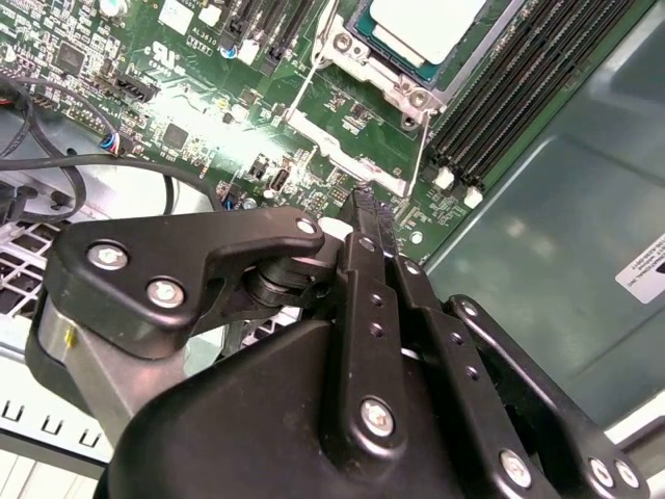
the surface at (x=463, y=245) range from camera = 23.8 centimeters
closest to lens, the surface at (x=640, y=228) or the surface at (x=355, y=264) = the surface at (x=355, y=264)
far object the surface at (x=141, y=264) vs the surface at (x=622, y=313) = the surface at (x=622, y=313)
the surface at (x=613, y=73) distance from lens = 20.0 centimeters
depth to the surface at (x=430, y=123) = 21.6 centimeters
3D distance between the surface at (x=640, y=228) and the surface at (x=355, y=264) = 11.2 centimeters
